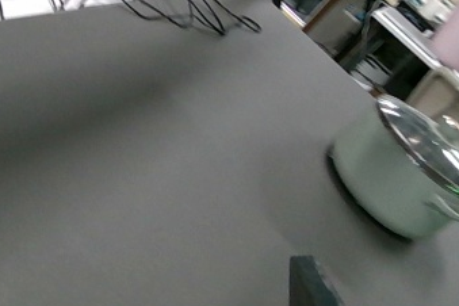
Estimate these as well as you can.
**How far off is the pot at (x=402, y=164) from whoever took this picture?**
About 84.0 centimetres from the camera.

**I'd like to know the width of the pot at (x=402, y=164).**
Something like 22.5 centimetres.

